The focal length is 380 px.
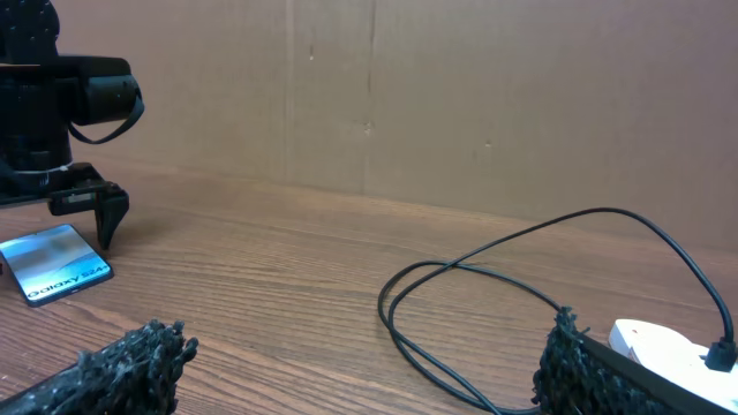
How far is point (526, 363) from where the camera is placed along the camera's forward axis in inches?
13.16

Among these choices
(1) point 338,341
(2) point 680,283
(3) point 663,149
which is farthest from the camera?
(3) point 663,149

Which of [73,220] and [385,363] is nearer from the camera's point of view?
[385,363]

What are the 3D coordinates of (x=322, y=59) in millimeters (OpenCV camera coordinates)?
(-69, -235, 597)

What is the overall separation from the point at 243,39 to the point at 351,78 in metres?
0.196

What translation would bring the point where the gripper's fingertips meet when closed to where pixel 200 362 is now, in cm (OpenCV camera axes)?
(-14.1, 9.9, 22.3)

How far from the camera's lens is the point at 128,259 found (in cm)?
44.9

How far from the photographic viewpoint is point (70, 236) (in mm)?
465

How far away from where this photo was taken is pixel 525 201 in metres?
0.595

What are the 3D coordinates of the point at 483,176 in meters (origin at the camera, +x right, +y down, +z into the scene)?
(0.189, -0.047, 0.598)

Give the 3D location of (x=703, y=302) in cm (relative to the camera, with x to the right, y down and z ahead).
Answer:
(39.1, 11.2, 42.8)

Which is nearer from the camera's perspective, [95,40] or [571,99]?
[571,99]

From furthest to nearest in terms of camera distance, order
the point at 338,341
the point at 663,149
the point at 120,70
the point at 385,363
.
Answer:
the point at 663,149 → the point at 120,70 → the point at 338,341 → the point at 385,363

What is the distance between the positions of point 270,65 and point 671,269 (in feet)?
2.172

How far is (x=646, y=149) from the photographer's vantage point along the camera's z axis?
20.55 inches

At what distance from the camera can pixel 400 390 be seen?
303 millimetres

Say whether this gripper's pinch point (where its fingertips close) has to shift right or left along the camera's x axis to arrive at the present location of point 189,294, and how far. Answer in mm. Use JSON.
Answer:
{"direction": "left", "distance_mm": 187}

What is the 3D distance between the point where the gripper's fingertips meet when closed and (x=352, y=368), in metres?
0.249

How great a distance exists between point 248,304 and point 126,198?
19.5cm

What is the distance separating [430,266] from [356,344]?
0.159m

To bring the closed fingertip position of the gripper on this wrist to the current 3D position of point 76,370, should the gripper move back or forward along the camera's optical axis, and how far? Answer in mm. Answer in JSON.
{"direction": "back", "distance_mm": 30}

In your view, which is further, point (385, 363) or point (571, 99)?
point (571, 99)

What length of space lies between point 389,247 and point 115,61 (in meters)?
0.382

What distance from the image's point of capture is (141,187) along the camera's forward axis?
649 millimetres

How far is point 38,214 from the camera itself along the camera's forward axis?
53.9cm

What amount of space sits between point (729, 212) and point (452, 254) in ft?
1.322

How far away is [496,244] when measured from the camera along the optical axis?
523 millimetres
